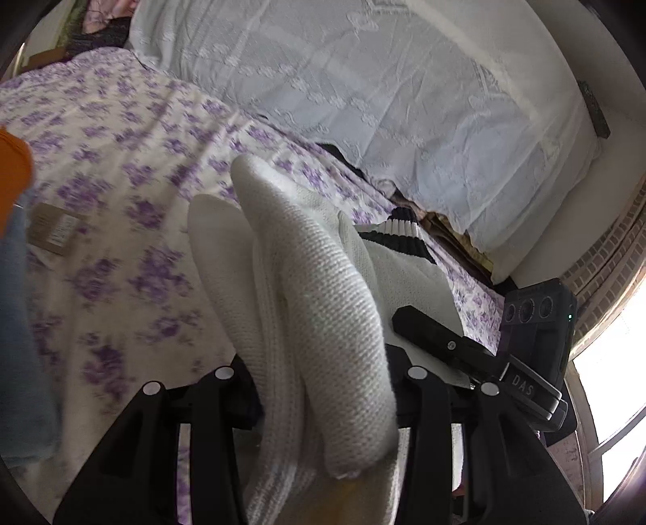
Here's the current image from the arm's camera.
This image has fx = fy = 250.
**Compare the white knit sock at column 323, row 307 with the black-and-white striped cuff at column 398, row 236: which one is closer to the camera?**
the white knit sock

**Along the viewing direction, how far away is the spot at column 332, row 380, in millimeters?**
about 65 mm

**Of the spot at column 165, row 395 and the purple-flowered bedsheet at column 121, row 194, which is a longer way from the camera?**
the purple-flowered bedsheet at column 121, row 194

